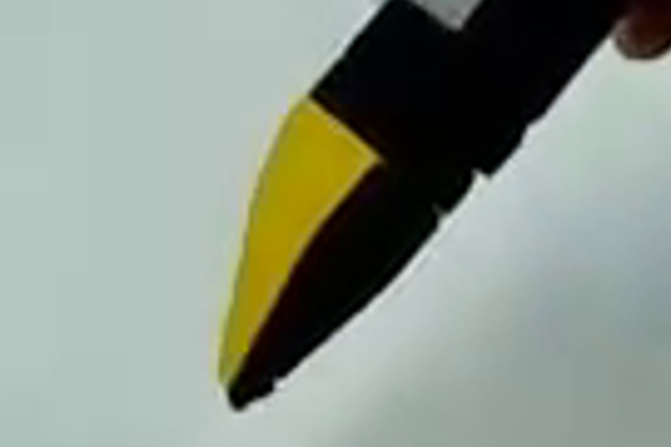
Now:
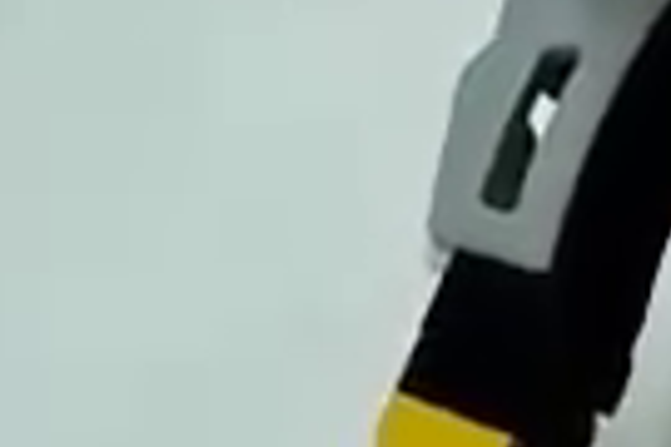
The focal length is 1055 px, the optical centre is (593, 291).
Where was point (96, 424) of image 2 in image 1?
[42, 384]
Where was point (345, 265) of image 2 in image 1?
hidden
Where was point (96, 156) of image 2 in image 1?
[36, 87]
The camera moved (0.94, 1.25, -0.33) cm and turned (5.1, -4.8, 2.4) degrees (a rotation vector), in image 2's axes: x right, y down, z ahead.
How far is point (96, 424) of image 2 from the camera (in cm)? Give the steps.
In image 1: (42, 384)
Lens distortion: too large to triangulate
Depth by eye ≈ 19.9 cm
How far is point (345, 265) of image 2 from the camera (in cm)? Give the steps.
In image 1: hidden, so can't triangulate
Depth by eye ≈ 24.3 cm
